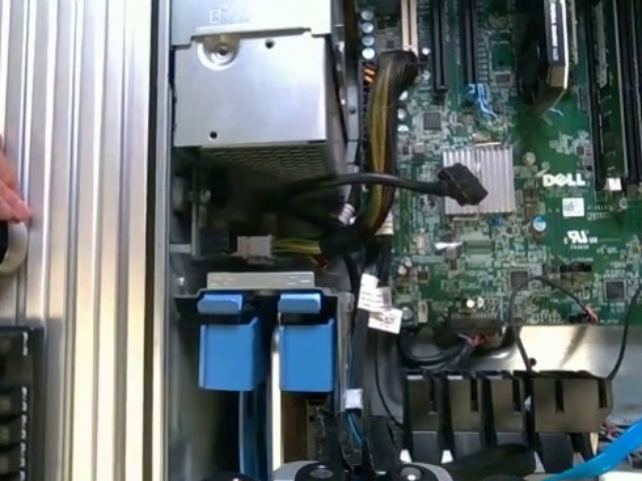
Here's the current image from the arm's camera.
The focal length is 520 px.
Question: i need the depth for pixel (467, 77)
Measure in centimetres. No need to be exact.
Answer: ~35 cm.

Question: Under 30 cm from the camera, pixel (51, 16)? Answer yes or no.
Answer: No.

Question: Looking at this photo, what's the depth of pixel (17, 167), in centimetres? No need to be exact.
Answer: ~40 cm.

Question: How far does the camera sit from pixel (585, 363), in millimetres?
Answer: ~344 mm.

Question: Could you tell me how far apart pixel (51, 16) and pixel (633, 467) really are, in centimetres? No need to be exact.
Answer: ~50 cm.

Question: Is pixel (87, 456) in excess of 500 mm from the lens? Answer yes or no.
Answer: No.

